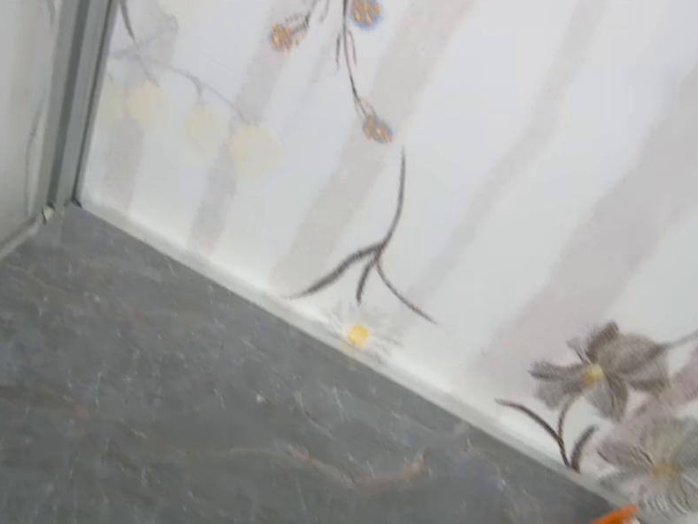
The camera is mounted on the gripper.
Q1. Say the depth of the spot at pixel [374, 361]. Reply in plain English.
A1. From the viewpoint of this photo, the spot at pixel [374, 361] is 0.569 m away.

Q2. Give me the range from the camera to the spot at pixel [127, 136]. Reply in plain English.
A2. The distance from the camera to the spot at pixel [127, 136] comes out to 0.510 m.

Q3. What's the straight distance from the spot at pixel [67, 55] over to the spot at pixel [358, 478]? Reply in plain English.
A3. The distance separating the spot at pixel [67, 55] and the spot at pixel [358, 478] is roughly 0.385 m.

